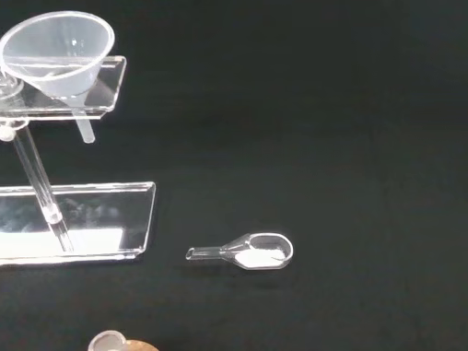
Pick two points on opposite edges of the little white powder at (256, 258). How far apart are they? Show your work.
Physical size ≈ 4.9 cm
Opposite edges: (235, 258), (284, 258)
Size in the image = 284 - 235 = 49 px
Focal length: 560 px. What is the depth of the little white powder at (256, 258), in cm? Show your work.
Distance = focal length · physical size / size in the image = 560 · 4.9 / 49 = 56.0 cm
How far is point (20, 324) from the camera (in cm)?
51.2
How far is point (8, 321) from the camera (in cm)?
51.3
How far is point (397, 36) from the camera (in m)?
0.89
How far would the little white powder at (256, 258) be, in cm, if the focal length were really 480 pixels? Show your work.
Distance = focal length · physical size / size in the image = 480 · 4.9 / 49 = 48.0 cm
